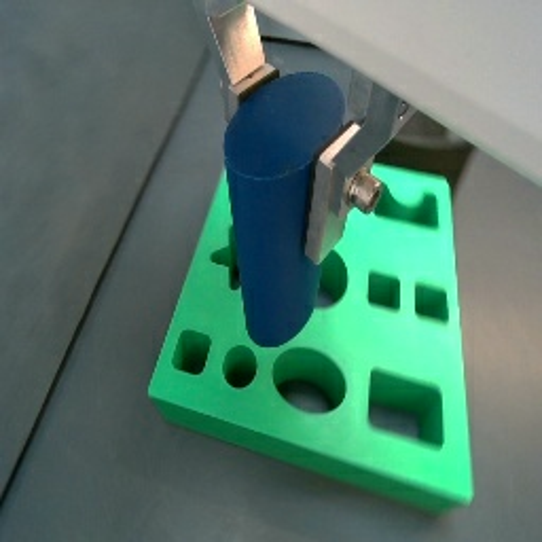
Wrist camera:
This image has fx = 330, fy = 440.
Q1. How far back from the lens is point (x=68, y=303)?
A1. 317 millimetres from the camera.

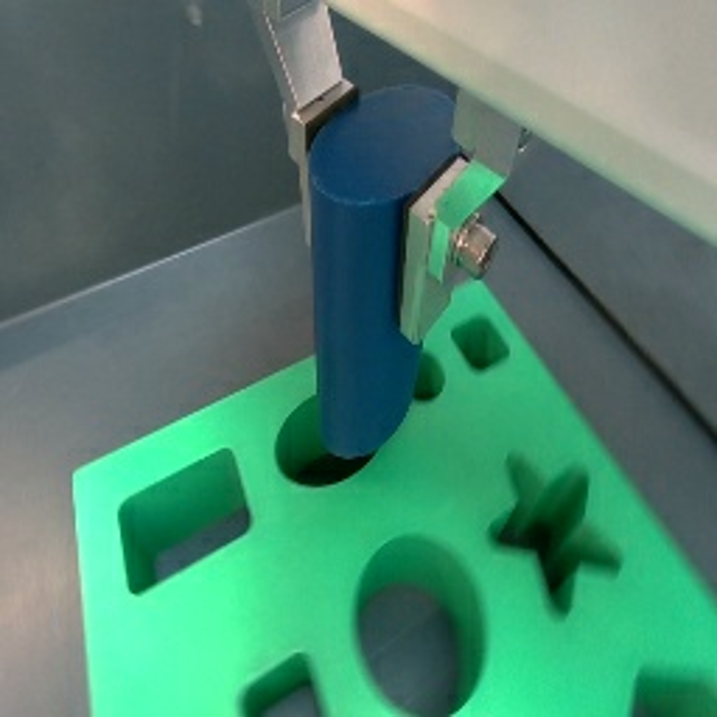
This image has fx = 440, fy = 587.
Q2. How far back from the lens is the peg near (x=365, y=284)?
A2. 128 millimetres from the camera.

